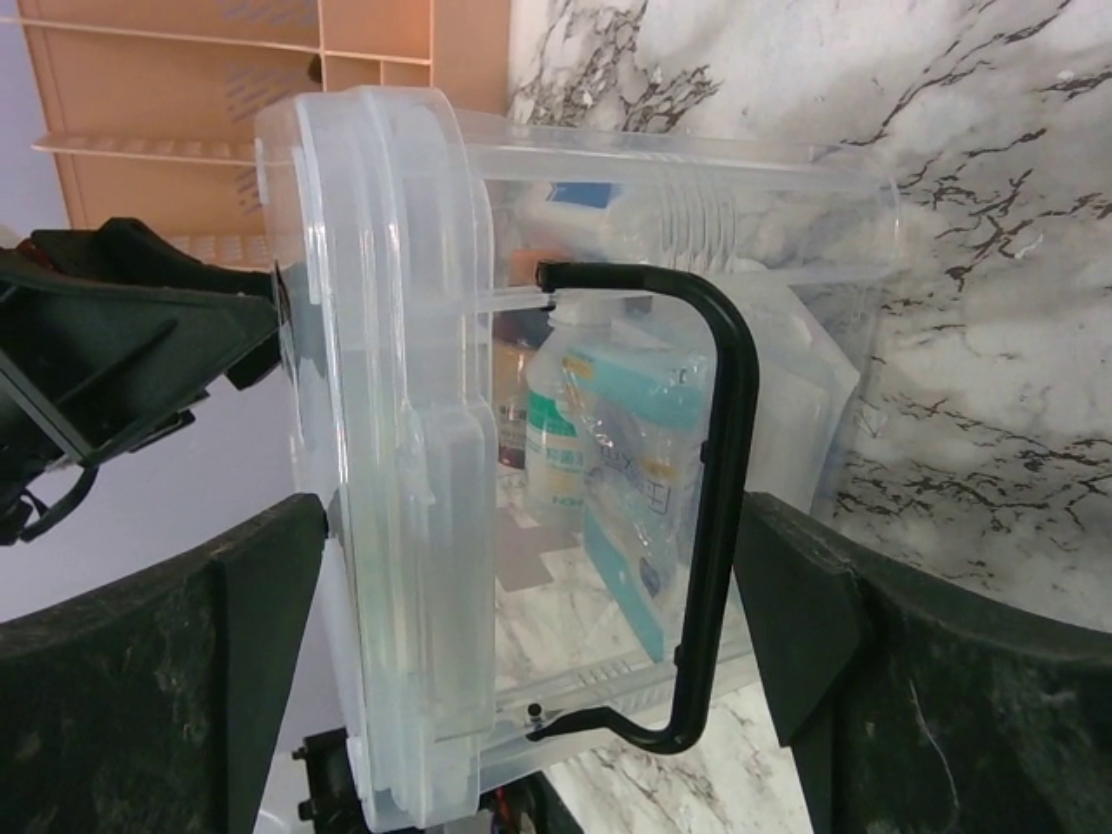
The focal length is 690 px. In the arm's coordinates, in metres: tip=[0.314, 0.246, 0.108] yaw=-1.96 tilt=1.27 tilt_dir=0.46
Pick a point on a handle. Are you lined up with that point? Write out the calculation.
Handle: at (739, 372)
Spot straight below the gripper: (850, 459)
Offset right in the picture ≈ 0.039 m, after correcting for the viewing angle (in raw pixels, the point is left of the landing spot)
Offset up in the picture ≈ 0.031 m
Picture right, in the arm's axes = (cos(yaw), sin(yaw)) = (cos(-1.96), sin(-1.96)) = (-0.379, -0.925)
Picture up, in the arm's axes = (-sin(yaw), cos(yaw)) = (0.925, -0.379)
Move = offset right × picture right + offset up × picture up = 0.039 × (-0.379, -0.925) + 0.031 × (0.925, -0.379) = (0.014, -0.048) m
New position = tip + move = (0.314, 0.246) + (0.014, -0.048) = (0.328, 0.198) m
Length of the move = √(0.014² + (-0.048)²) = 0.050 m
Lined up (within 0.02 m)? 0.050 ≥ 0.02, so no
